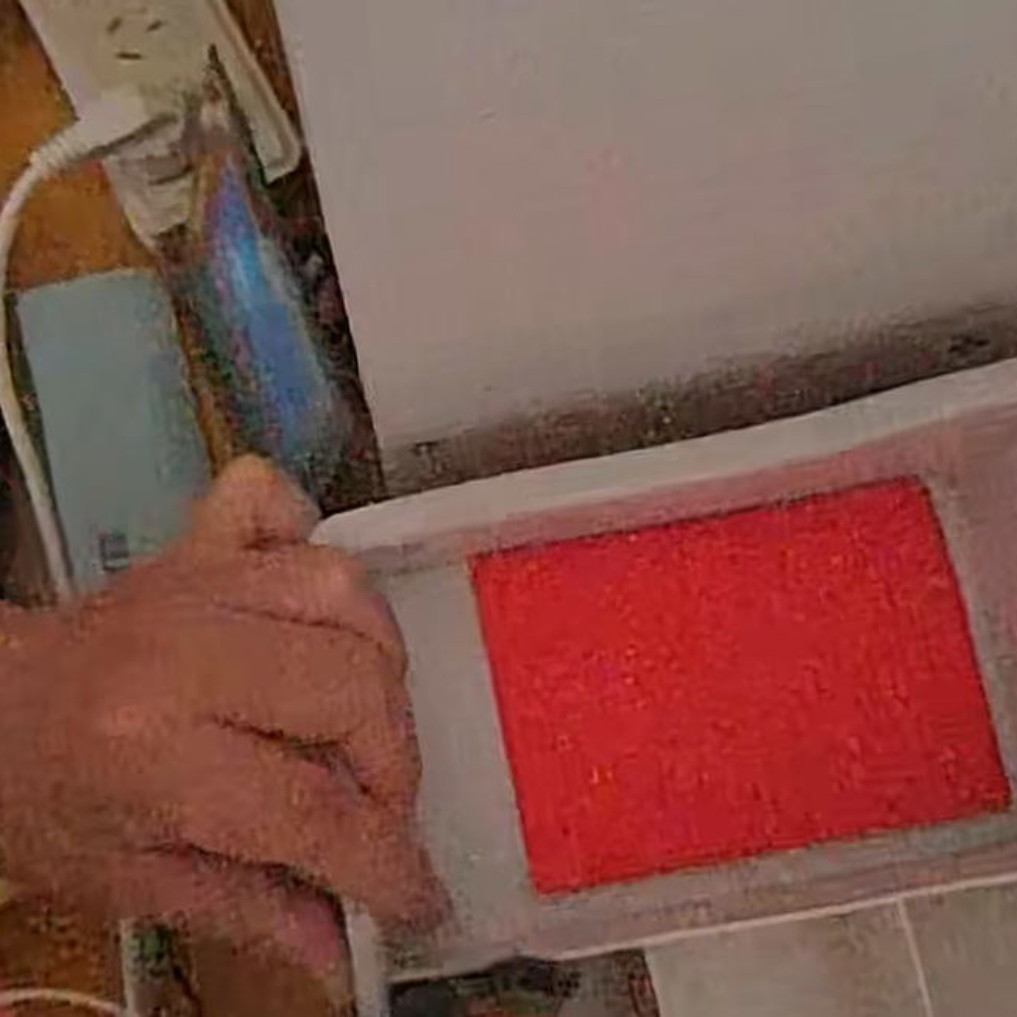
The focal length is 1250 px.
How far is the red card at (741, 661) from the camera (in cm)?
29.6
